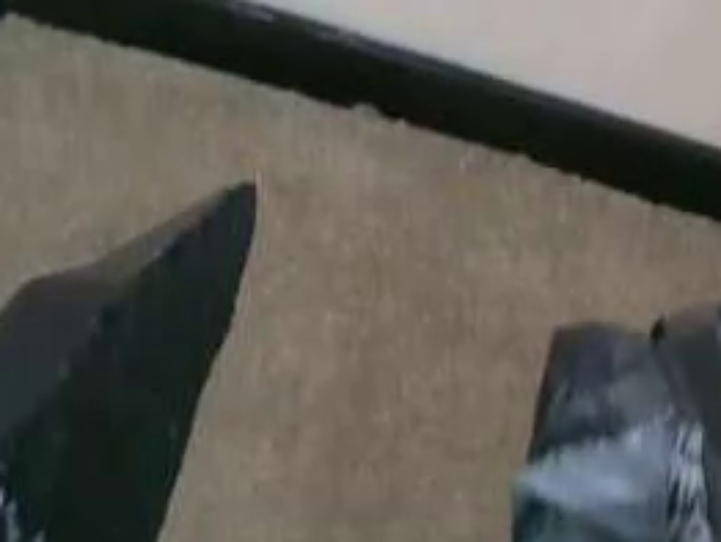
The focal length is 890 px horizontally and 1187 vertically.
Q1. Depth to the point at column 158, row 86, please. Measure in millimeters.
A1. It's about 678 millimeters away.

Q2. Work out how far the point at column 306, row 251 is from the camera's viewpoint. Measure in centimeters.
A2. Around 62.3 centimeters.

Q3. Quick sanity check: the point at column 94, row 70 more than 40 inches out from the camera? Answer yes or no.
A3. No.

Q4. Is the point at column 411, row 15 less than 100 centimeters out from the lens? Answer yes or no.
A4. Yes.

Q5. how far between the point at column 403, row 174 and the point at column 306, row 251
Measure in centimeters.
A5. Just about 9.0 centimeters.

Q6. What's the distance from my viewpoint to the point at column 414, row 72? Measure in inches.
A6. The point at column 414, row 72 sits about 26.0 inches away.

